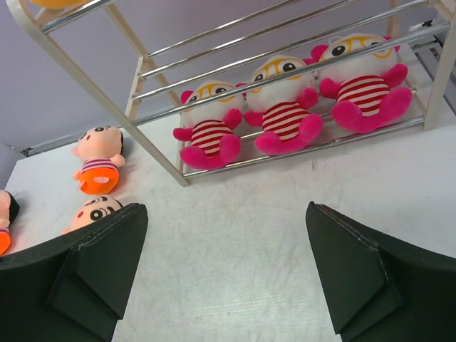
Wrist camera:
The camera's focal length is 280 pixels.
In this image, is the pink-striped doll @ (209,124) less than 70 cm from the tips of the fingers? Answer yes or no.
Yes
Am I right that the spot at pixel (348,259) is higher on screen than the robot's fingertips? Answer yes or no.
No.
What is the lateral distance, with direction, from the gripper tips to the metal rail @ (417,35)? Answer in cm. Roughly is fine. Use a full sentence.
Measured left/right from the fingertips, the metal rail @ (417,35) sits 22 cm to the right.
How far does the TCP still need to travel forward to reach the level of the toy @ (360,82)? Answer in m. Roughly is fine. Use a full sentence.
The forward distance from the fingertips along the tool axis to the toy @ (360,82) is 0.30 m.
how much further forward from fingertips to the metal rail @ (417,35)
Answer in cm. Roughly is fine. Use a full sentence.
In the gripper's forward direction, the gap from the tips to the metal rail @ (417,35) measures 24 cm.
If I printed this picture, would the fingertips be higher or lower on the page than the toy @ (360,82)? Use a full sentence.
In the picture, the fingertips appear lower than the toy @ (360,82).
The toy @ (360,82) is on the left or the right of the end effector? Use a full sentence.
To grasp the toy @ (360,82), the jaws have to slide right.
